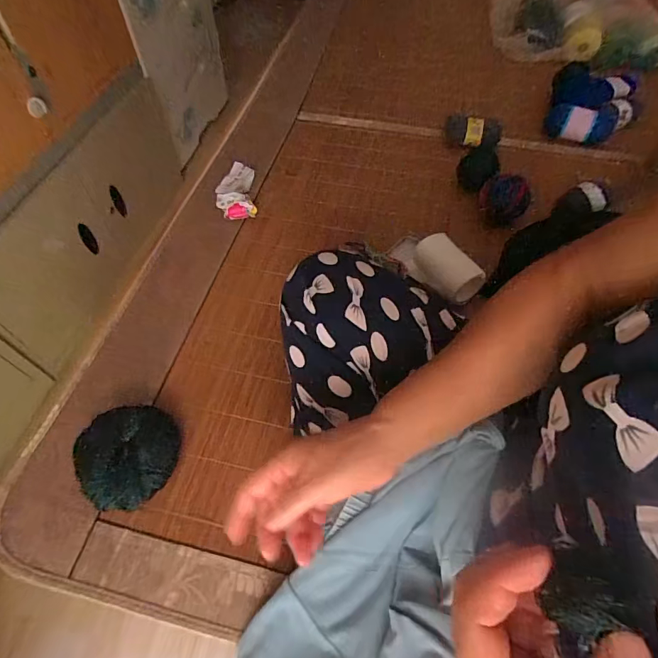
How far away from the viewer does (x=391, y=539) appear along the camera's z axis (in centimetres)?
37.2

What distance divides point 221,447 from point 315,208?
0.449 metres

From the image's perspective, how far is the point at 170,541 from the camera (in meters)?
0.430

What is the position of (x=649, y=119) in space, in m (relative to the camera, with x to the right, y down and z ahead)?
(0.644, -0.422, 0.830)

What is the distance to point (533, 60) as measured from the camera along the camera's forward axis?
38.61 inches

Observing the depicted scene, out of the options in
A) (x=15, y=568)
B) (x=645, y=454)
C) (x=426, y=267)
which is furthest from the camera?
(x=426, y=267)

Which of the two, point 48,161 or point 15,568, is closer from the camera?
point 15,568

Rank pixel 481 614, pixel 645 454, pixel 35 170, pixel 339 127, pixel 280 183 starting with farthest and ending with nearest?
1. pixel 35 170
2. pixel 339 127
3. pixel 280 183
4. pixel 645 454
5. pixel 481 614

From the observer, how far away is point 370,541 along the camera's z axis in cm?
37.1

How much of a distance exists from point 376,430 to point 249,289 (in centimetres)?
37.8

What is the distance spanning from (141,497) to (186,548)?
0.240 ft

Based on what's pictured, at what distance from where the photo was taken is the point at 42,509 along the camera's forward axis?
0.437 metres

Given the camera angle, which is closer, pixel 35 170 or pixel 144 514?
pixel 144 514

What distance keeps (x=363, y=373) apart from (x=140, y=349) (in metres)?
0.329

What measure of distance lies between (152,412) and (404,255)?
43.8 cm

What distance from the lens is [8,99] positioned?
2.717 feet

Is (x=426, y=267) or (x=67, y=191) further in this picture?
(x=67, y=191)

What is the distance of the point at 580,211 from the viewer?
69.1 cm

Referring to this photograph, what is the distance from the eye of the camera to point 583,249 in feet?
1.039

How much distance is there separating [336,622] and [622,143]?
0.964 metres

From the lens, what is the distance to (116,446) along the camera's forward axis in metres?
0.459

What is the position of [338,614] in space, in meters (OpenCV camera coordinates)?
(0.007, 0.247, 0.358)

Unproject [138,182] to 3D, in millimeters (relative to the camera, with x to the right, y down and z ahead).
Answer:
(-575, -442, 1181)
